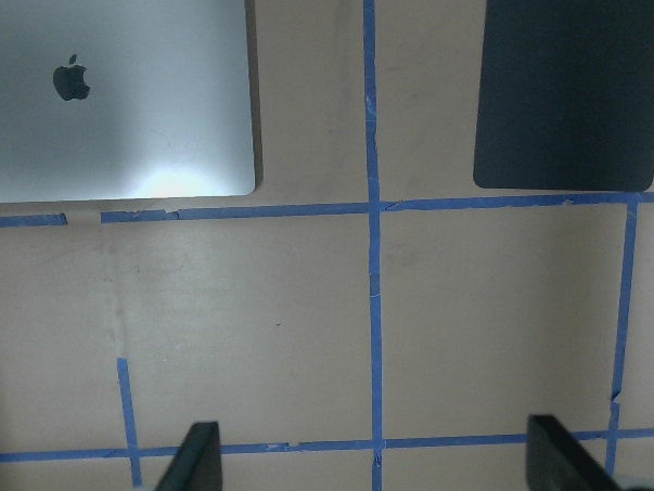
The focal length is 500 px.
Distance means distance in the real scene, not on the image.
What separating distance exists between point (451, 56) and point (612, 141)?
16.3 centimetres

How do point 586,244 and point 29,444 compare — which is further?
point 29,444

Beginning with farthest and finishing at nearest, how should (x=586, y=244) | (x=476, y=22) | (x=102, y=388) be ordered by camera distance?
(x=102, y=388), (x=586, y=244), (x=476, y=22)

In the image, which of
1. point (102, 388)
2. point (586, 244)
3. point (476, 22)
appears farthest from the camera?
point (102, 388)

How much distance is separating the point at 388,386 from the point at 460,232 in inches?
6.56

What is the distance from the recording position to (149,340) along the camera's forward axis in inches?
19.22

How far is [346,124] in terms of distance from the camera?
448mm

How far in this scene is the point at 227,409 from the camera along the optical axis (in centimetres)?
50.2

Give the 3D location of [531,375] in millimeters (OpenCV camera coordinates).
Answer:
(202, 128, 495)

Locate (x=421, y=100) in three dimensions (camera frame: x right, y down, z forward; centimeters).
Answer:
(8.3, -12.8, 44.3)

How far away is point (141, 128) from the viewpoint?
17.36 inches

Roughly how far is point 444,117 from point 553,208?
13.2 cm

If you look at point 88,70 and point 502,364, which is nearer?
point 88,70

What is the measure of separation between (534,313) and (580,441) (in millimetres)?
150

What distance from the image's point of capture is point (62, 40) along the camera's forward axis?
42.6cm

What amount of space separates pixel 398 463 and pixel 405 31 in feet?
1.36

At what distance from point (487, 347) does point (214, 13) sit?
1.284ft

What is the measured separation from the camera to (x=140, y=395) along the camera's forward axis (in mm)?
499

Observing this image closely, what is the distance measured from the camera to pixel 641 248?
468 millimetres

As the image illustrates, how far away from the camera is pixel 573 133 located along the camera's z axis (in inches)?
17.54

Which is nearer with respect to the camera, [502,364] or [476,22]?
[476,22]

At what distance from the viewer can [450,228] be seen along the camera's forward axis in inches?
18.33

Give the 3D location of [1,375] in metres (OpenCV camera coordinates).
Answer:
(-0.319, 0.128, 0.496)
